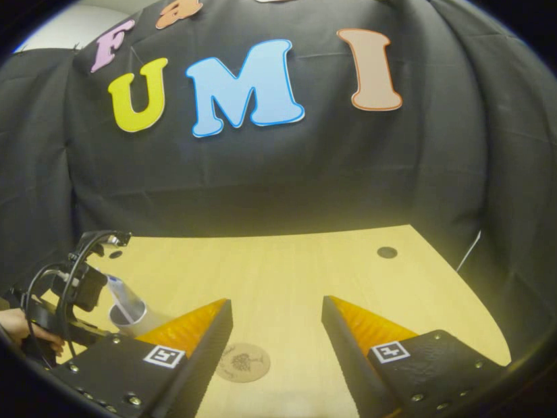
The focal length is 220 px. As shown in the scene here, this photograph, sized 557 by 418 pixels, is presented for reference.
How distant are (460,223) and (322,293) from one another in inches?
21.52

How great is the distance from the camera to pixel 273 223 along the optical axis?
70.0 cm

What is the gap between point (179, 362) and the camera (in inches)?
2.37

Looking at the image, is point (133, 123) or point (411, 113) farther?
point (133, 123)

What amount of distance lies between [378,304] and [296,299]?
167 mm

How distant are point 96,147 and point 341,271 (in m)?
1.067

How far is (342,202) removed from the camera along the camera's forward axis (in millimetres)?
630

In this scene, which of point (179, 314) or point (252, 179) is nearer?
point (179, 314)

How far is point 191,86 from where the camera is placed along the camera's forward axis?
56.2 cm

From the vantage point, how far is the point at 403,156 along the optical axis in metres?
0.535

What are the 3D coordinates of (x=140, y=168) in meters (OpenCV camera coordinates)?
(-0.525, -0.175, 0.692)

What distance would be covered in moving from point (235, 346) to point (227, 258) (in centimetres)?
31.4

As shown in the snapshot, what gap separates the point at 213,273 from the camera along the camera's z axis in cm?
51.4

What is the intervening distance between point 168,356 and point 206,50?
2.654ft

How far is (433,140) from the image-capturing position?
478mm

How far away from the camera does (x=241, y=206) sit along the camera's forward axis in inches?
27.40

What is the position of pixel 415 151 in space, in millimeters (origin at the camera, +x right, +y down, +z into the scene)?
(398, -188, 518)

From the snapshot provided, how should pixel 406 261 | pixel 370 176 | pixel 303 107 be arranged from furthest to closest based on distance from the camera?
pixel 370 176 > pixel 303 107 > pixel 406 261

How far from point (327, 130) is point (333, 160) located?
96 millimetres

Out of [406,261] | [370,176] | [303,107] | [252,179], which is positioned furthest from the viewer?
[252,179]

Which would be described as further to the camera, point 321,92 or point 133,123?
point 133,123

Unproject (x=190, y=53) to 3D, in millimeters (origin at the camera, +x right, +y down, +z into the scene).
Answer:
(-294, -598, 505)

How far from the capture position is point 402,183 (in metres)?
0.572
